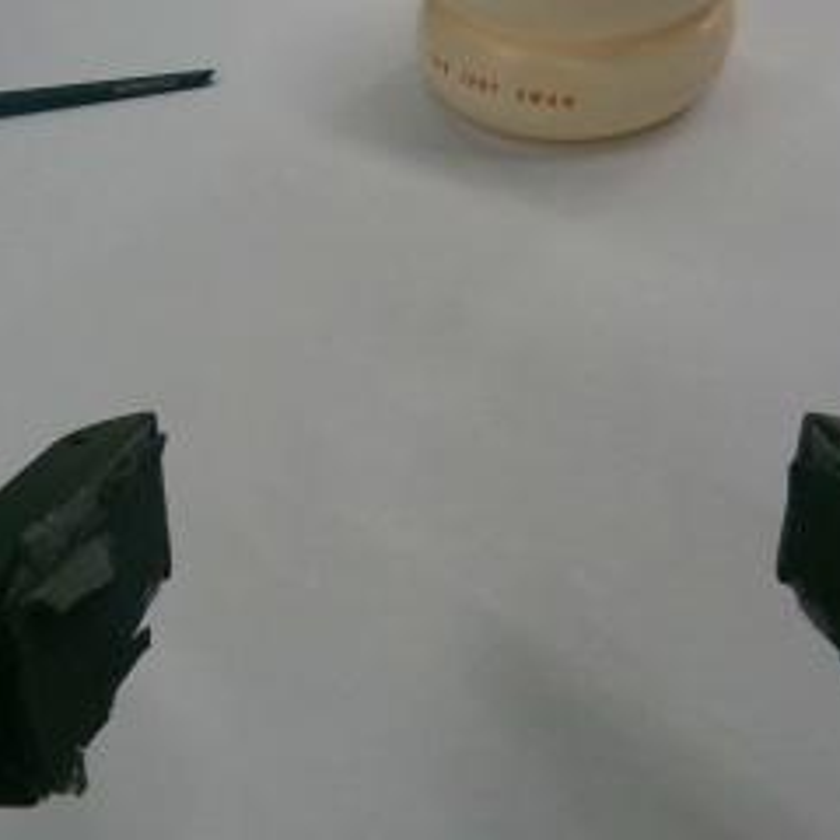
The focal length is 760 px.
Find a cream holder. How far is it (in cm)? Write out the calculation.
Pixel: (554, 68)
Edge pixels: (428, 70), (719, 70)
Size in the image = 719 - 428 = 291 px
Actual size ≈ 9.0 cm
Distance from the camera = focal length · actual size / size in the image = 760 · 9.0 / 291 = 23.5 cm
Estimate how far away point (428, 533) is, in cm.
16.8
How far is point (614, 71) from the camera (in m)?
0.217
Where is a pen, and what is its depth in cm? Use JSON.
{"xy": [8, 103], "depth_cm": 28.7}
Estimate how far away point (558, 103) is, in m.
0.224
